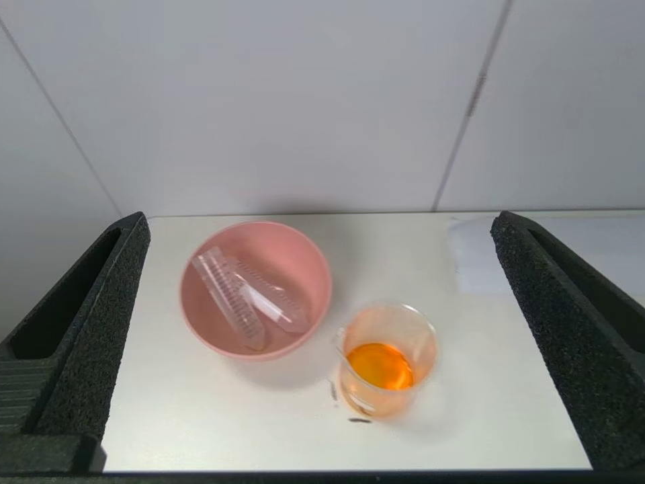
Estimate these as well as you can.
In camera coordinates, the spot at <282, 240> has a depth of 0.469 m.
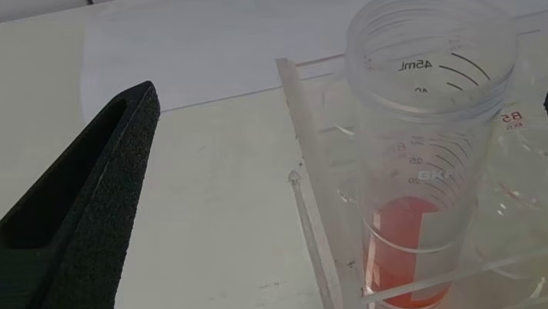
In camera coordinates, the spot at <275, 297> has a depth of 0.194 m.
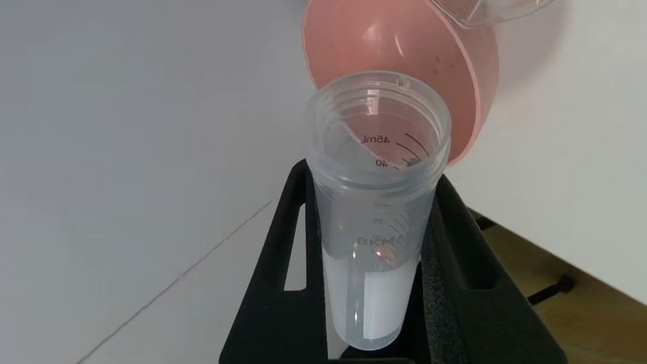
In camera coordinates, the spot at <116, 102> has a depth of 0.286 m.
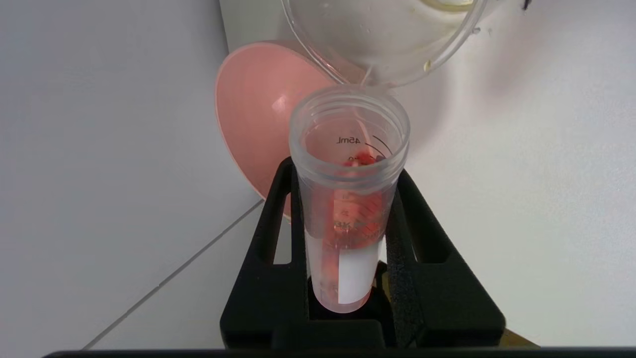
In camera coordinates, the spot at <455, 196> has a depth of 0.264 m.
